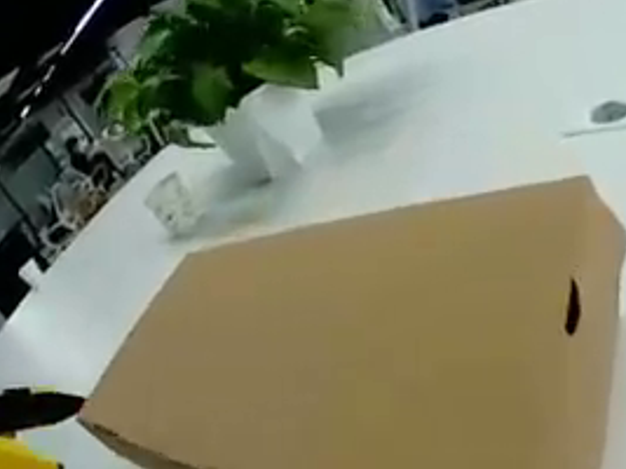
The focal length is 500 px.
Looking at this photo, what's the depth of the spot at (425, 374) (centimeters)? 15 centimeters
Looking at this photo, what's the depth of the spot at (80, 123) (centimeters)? 606 centimeters
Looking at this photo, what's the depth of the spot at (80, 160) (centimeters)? 568 centimeters
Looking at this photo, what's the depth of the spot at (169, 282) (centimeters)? 35 centimeters
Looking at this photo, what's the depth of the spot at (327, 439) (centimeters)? 15 centimeters
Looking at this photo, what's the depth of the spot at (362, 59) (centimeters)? 111 centimeters
